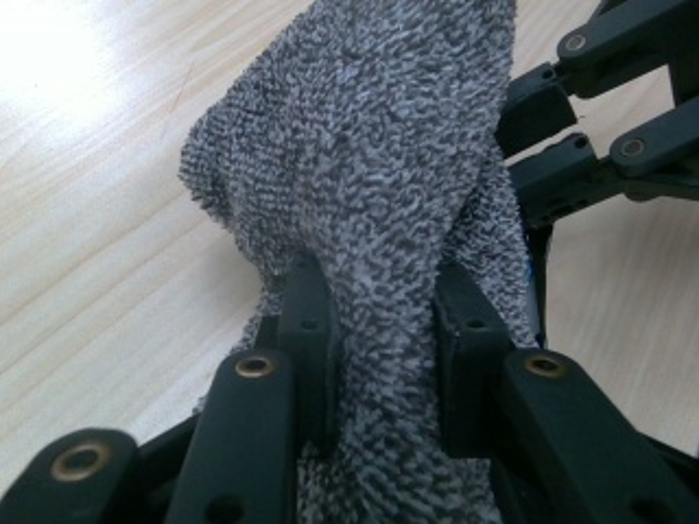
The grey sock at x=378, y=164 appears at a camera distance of 3.2 inches.
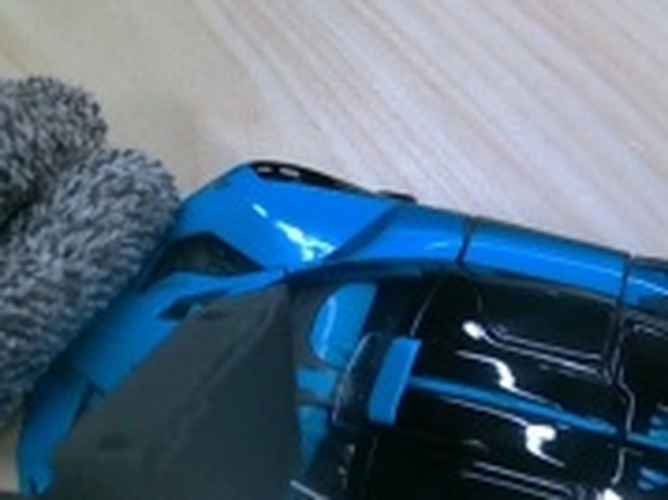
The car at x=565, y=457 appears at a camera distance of 3.8 inches.
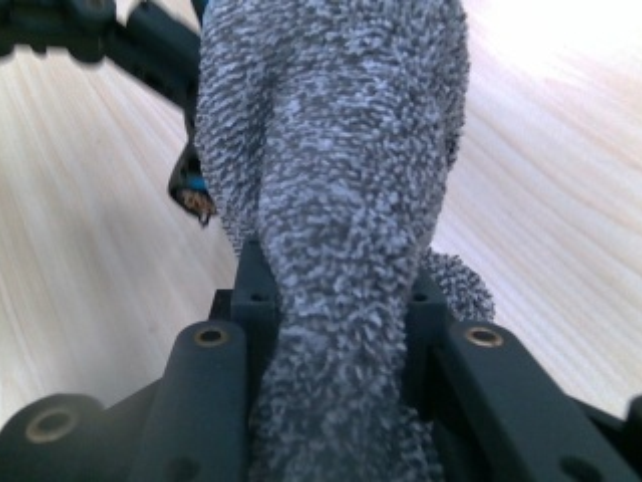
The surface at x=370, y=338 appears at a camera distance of 2.7 inches.
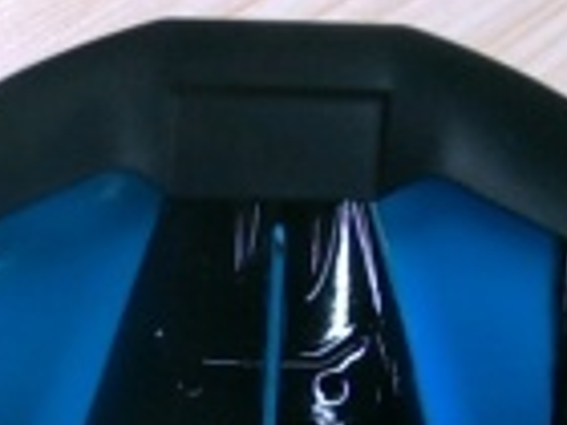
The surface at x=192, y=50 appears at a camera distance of 2.6 inches.
